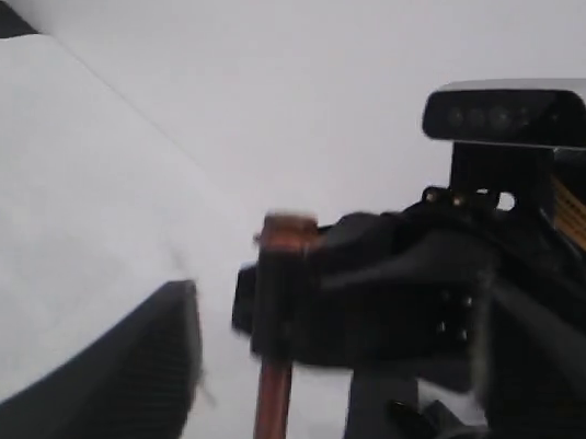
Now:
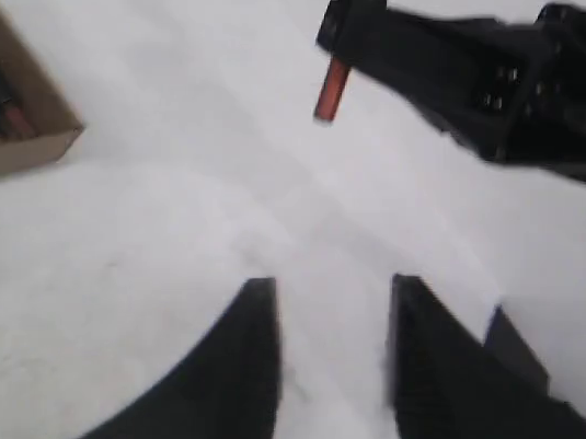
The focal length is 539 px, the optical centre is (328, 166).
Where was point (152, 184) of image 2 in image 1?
out of view
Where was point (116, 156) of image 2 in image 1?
out of view
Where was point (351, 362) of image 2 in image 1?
out of view
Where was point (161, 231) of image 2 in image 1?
out of view
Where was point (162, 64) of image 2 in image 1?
out of view
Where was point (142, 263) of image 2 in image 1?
out of view
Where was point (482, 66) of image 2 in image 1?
moved
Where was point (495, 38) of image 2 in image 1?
moved
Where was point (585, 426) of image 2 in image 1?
on the gripper
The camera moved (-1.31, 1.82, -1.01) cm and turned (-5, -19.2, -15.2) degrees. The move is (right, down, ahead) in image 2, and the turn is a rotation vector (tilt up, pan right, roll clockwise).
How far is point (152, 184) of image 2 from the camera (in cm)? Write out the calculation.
Match in image 1: out of view, so can't triangulate
Depth ≈ 42.3 cm
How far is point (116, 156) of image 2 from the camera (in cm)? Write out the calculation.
Match in image 1: out of view, so can't triangulate
Depth ≈ 41.3 cm
